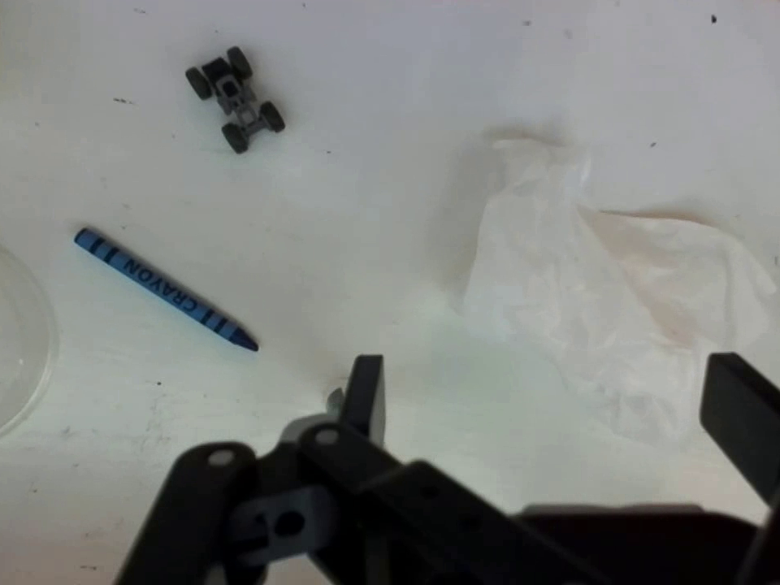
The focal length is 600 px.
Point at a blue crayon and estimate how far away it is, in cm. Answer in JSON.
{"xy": [164, 288], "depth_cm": 25.5}
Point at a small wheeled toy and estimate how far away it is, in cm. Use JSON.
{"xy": [236, 100], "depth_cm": 24.8}
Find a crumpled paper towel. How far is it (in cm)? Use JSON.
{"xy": [536, 269], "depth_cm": 25.9}
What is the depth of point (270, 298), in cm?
27.3
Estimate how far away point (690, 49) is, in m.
0.312
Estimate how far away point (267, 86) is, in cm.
26.5
